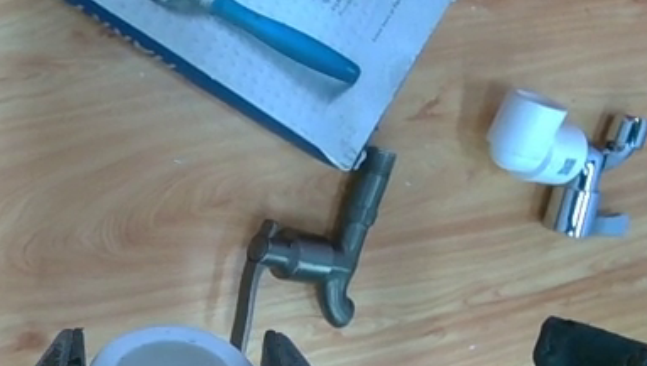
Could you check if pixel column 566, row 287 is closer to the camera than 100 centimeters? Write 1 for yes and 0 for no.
1

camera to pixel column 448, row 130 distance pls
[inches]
18.2

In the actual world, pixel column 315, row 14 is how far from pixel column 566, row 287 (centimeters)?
27.9

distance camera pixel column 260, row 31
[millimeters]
363

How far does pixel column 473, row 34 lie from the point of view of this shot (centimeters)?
45.7

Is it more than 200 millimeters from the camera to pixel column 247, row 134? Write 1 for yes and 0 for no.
1

